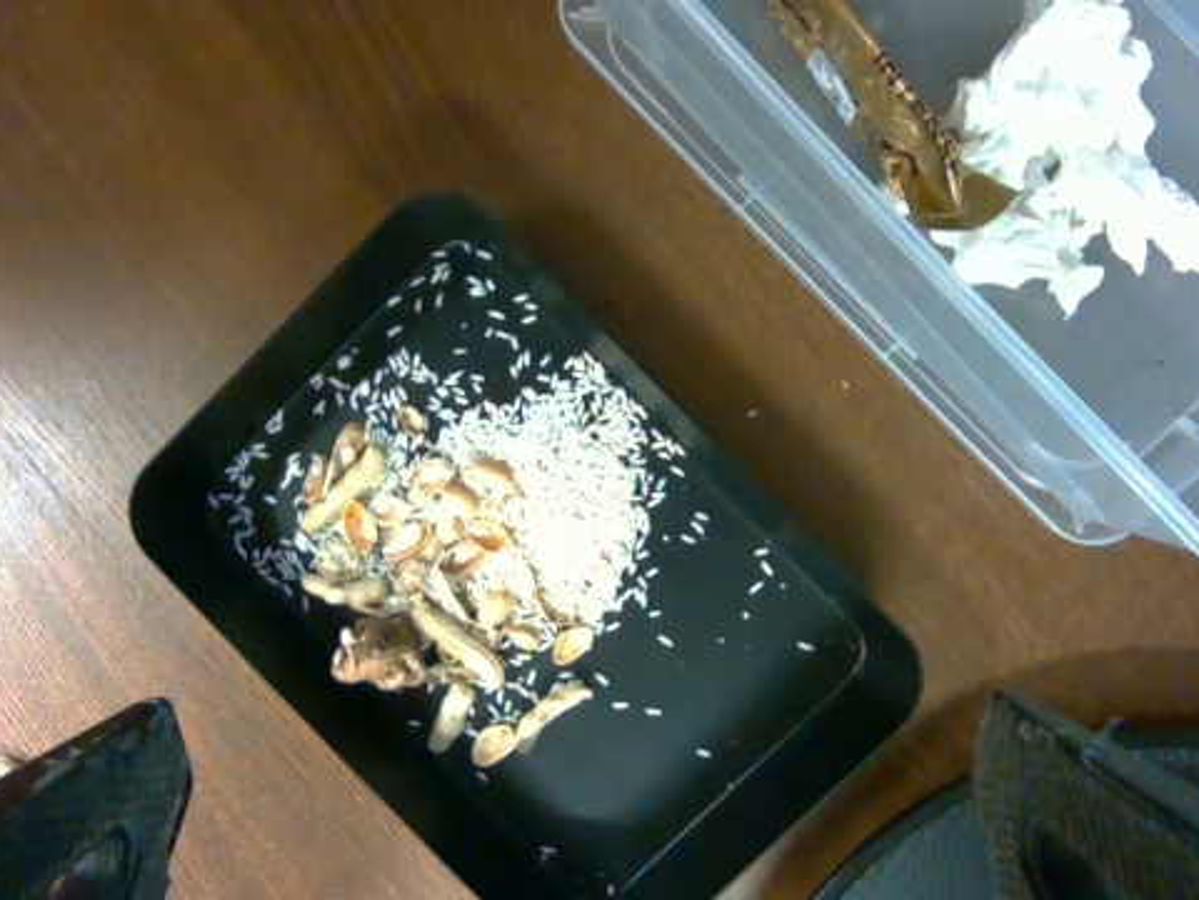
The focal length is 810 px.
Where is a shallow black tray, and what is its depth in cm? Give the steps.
Pixel: (660, 816)
Endpoints: (270, 340), (770, 840)
Size in the image = sqrt((770 - 270)^2 + (840 - 340)^2) = 707 px
Physical size: about 27.3 cm
Distance = focal length * physical size / size in the image = 810 * 27.3 / 707 = 31.3 cm
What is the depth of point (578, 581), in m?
0.34
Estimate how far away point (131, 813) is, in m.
0.08
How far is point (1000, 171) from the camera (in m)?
0.30
